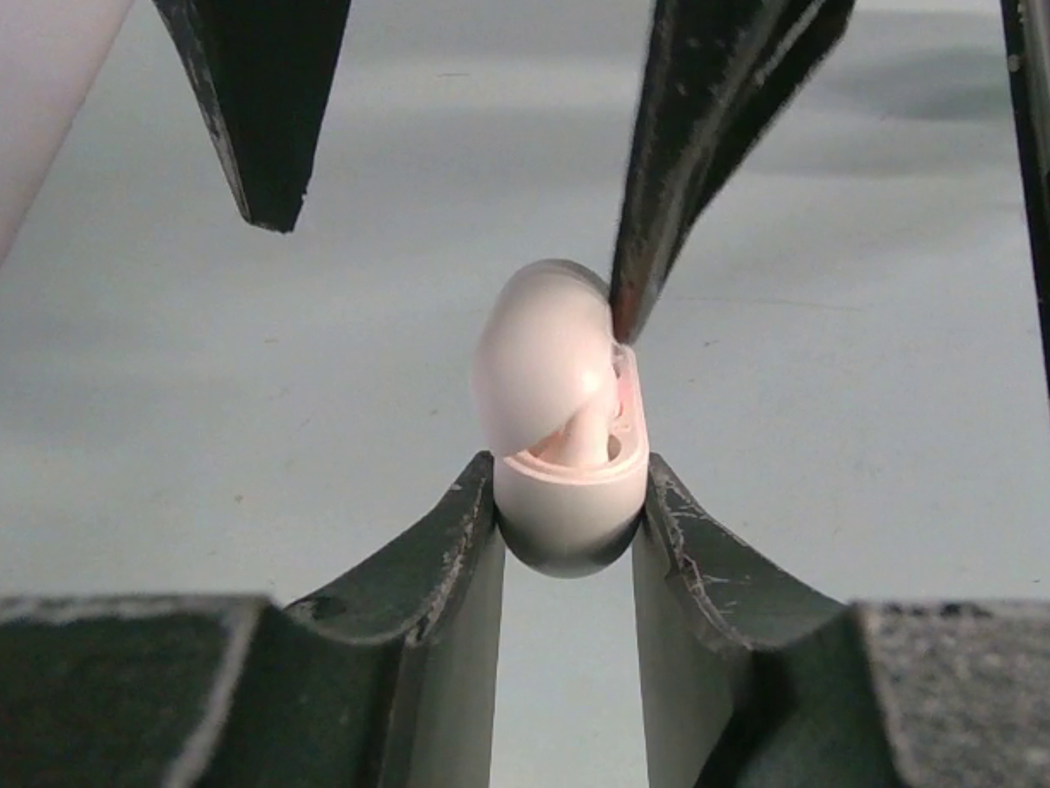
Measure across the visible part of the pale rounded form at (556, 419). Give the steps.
Actual span ≈ 2.6 cm
Endpoints: (486, 434), (642, 402)
Span in the image = √((642 - 486)² + (434 - 402)²) = 159 px
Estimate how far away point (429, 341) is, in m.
0.463
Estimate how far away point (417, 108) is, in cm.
54.5
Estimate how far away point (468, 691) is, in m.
0.091
